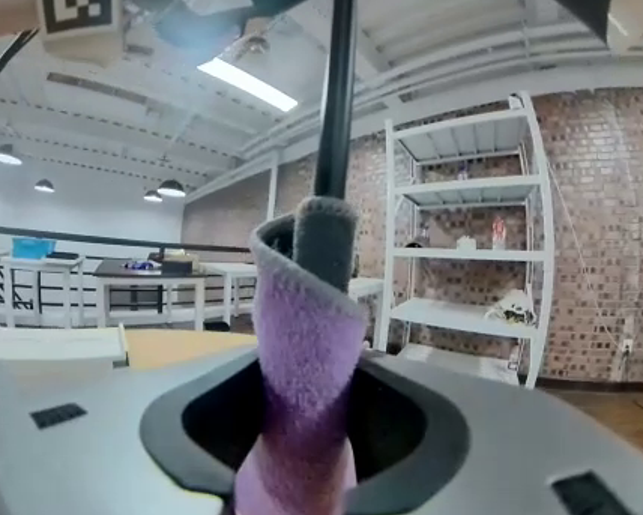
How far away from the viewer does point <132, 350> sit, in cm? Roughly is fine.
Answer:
38 cm
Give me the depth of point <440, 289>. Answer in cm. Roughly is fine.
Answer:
185 cm
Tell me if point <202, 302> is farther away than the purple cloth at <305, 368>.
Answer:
yes
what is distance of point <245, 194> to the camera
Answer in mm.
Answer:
3994 mm
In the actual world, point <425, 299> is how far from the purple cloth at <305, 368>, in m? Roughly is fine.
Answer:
2.04 m
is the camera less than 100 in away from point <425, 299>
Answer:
yes
